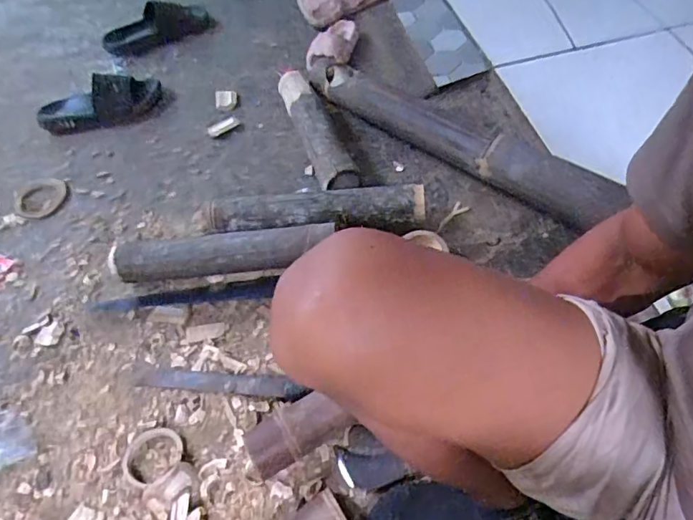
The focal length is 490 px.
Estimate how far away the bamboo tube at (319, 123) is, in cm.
93.8
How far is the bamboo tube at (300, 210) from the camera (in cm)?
82.6
